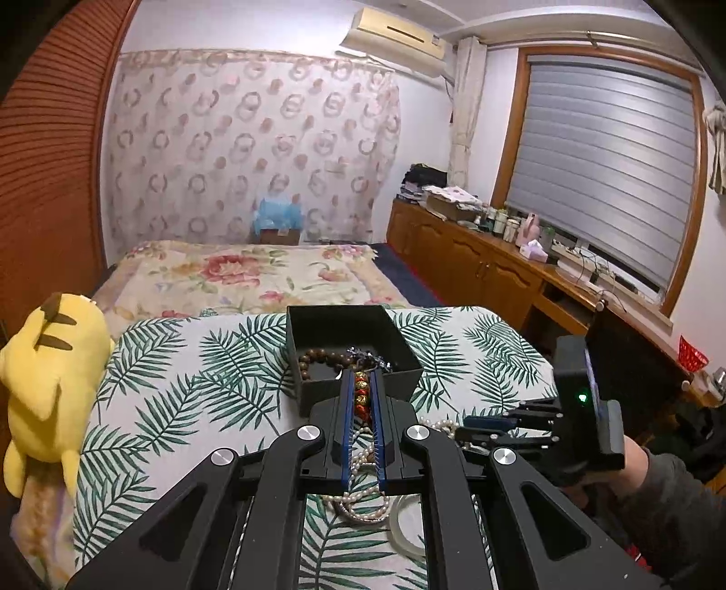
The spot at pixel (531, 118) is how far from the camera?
144 cm.
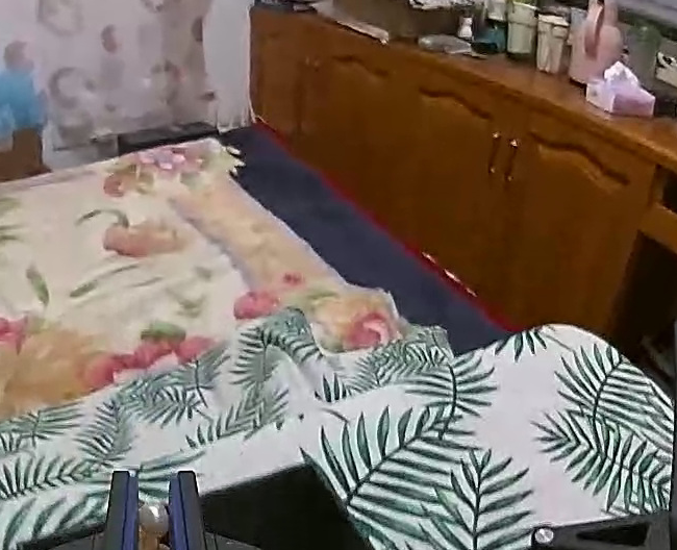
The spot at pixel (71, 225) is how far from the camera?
111 cm.
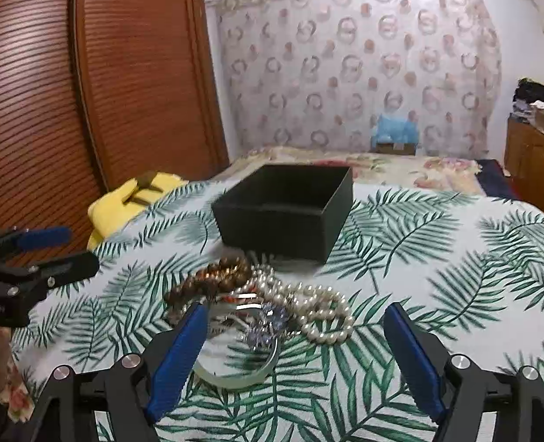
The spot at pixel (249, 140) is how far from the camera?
242 cm.
